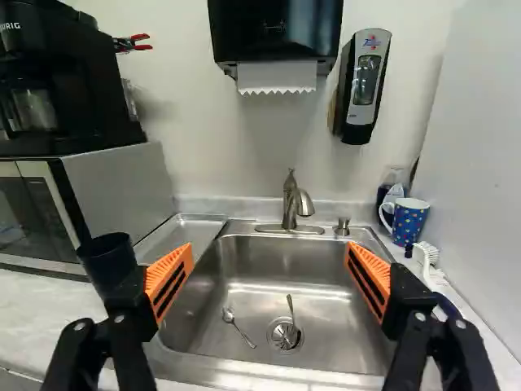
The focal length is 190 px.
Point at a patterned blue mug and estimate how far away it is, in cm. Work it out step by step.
Location: (407, 220)
Edge pixels: (404, 198), (404, 246)
Span in pixels = 246 − 198 = 48 px
Actual span ≈ 15.4 cm
Distance = focal length × actual span ÷ span in pixels = 190 × 15.4 ÷ 48 = 61.0 cm
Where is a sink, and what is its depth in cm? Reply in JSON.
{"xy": [244, 285], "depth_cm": 74.1}
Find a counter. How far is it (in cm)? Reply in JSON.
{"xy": [49, 309], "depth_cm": 43.4}
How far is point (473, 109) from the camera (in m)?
0.433
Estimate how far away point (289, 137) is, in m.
0.719
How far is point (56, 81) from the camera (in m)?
0.461
